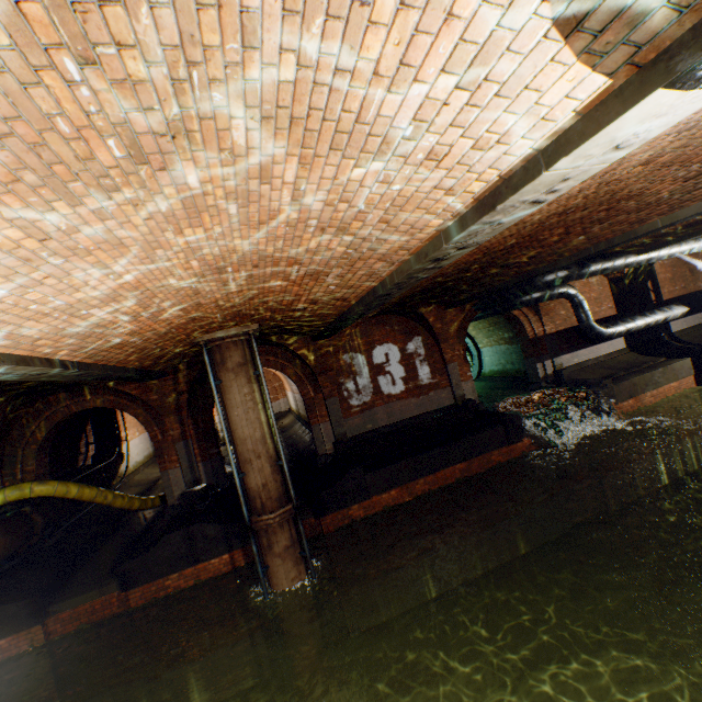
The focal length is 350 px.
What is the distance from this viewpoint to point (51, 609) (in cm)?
845

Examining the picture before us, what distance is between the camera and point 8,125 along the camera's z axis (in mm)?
1463

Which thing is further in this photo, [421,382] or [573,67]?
[421,382]

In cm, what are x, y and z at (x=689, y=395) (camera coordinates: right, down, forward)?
(1300, 171, 1348)

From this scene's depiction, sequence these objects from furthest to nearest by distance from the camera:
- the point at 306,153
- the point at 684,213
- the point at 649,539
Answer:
1. the point at 649,539
2. the point at 684,213
3. the point at 306,153

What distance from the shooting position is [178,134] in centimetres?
177

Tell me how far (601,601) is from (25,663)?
14801mm

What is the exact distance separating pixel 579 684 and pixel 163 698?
397 inches

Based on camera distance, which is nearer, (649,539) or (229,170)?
(229,170)

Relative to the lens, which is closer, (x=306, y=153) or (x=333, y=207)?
(x=306, y=153)

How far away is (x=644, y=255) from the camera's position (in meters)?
11.2

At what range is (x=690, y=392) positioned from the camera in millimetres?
14234

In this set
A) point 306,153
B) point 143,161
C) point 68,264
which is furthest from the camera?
point 68,264

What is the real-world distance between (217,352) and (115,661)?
324 inches

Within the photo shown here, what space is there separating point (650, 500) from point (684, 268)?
41.0 feet

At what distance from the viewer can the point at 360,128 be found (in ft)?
6.45

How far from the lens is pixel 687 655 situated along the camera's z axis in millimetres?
8180

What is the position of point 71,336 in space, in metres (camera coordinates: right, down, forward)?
(-3.31, -0.18, 4.16)

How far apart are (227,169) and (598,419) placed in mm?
15070

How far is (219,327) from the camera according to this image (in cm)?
732

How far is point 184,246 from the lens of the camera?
10.1ft

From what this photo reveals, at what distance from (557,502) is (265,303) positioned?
12.2 m

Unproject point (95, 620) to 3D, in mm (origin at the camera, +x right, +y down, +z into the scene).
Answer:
(-6329, 6683, 8711)
